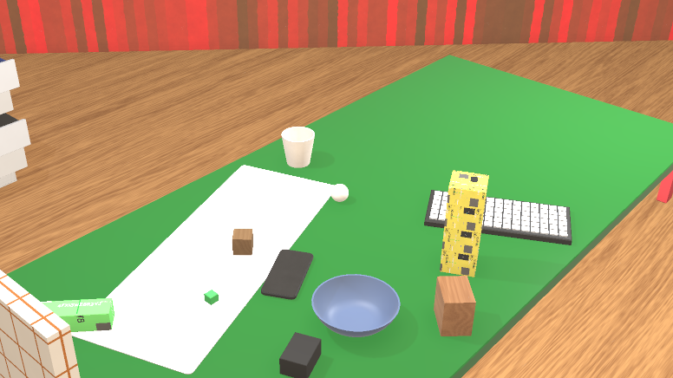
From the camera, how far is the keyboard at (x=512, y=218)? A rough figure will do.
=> Along the camera's viewing axis, the keyboard at (x=512, y=218) is 6 feet out.
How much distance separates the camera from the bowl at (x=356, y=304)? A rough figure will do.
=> The distance between the lens and the bowl at (x=356, y=304) is 5 feet.
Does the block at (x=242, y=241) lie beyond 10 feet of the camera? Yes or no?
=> No.
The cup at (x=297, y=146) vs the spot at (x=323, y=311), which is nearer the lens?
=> Between the cup at (x=297, y=146) and the spot at (x=323, y=311), the lens is nearest to the spot at (x=323, y=311).
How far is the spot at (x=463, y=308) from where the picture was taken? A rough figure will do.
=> The spot at (x=463, y=308) has a depth from the camera of 4 feet.
